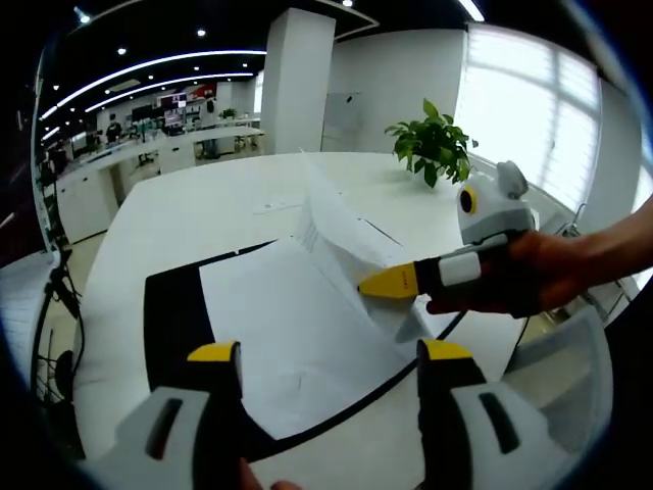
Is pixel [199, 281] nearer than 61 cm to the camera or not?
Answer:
yes
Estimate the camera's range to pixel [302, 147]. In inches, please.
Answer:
approximately 113.3 in
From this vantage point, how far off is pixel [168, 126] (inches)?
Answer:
approximately 124.8 in
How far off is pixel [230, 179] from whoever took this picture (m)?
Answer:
approximately 0.689 m
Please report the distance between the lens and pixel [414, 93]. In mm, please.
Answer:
approximately 2060 mm
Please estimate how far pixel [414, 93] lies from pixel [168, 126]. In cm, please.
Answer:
approximately 475.6 cm
